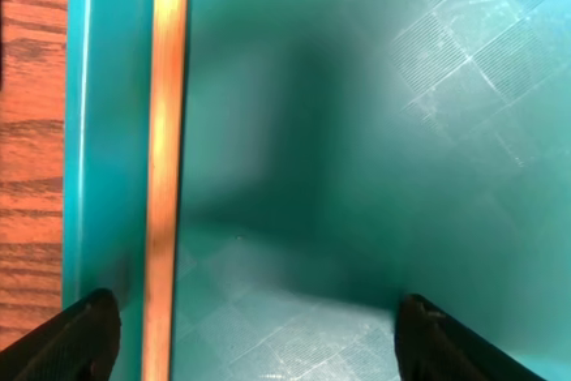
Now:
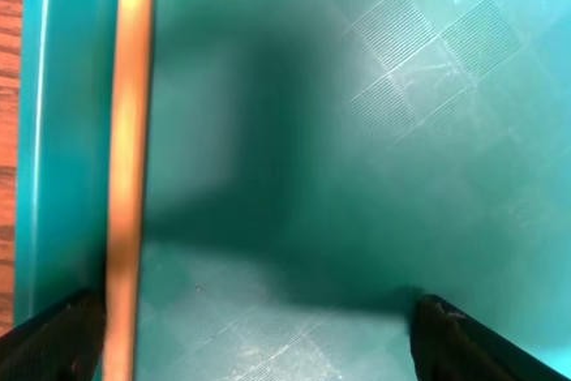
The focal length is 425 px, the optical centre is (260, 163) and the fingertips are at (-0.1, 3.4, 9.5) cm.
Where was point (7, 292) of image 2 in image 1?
[56, 245]
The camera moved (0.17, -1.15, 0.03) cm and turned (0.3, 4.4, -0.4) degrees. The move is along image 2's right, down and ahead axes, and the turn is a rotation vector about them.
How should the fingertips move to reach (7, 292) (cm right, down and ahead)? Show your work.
Same point in image 1: (56, 245)
Lens distortion: small
With the camera's turn undone = (56, 245) rotated by (-0.3, -4.4, 0.4) degrees = (13, 249)
Disparity in y = 249 - 292 = -43 px
Pixels from centre = 249 - 163 = 86 px
Depth = (focal length * move down - pixels from centre * move ahead) / disparity = (425 * (-1.15) - 86 * 0.03) / (-43) = (-488.75 - 2.58) / (-43) = -491.33 / (-43) = 11.4 cm
Right of the camera = (x - centre x) * depth / focal length = (7 - 260) * 11.4 / 425 = -6.8 cm
Down from the camera = (y - centre y) * depth / focal length = (292 - 163) * 11.4 / 425 = 3.5 cm
From the fingertips = (right, down, depth) - fingertips = (-6.8, 3.5, 11.4) - (-0.1, 3.4, 9.5) = (-6.7, 0.1, 1.9) cm
Between the fingers? no
